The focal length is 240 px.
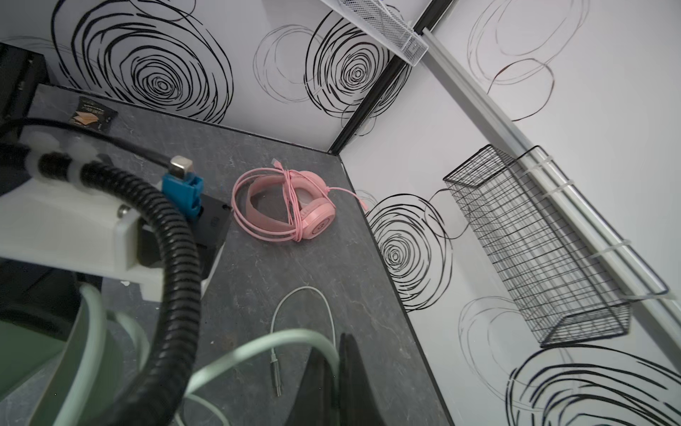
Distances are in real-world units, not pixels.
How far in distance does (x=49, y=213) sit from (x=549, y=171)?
60.0 centimetres

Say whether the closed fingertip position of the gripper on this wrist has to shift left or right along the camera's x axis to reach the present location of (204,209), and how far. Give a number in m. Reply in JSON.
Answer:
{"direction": "left", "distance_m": 0.057}

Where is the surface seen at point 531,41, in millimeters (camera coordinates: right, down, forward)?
(404, -321, 481)

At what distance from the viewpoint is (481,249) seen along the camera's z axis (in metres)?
0.549

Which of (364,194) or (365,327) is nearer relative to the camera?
(365,327)

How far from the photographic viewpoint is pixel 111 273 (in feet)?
0.326

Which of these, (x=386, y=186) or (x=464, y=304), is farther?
(x=386, y=186)

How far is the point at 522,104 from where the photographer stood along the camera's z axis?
491 millimetres

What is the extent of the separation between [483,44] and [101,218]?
735 mm

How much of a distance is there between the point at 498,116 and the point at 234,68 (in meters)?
0.607

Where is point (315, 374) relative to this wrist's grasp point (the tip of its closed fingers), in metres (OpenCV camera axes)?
(-0.004, -0.005, -0.023)

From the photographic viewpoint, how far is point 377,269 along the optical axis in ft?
2.178

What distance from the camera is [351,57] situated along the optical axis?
25.99 inches

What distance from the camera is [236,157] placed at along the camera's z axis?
0.589 m

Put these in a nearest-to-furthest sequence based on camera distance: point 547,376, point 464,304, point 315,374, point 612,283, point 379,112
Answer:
1. point 315,374
2. point 612,283
3. point 547,376
4. point 464,304
5. point 379,112

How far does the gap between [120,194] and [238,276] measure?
0.389m

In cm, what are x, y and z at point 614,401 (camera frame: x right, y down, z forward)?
(45.8, 28.9, 38.6)

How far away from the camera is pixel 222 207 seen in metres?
0.114

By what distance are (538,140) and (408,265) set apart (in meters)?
0.398

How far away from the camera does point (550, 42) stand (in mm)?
459

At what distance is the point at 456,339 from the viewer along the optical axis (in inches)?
22.62

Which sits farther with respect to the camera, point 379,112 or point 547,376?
point 379,112

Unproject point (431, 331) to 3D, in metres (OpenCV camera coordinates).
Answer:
(0.258, 0.293, 0.621)

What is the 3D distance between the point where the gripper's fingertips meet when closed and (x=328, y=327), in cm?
43.0

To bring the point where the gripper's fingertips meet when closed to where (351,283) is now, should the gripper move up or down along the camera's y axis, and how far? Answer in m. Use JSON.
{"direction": "down", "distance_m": 0.117}

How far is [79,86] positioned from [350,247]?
0.692 metres

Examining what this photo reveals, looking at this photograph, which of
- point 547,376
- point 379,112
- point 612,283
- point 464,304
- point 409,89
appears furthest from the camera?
point 379,112
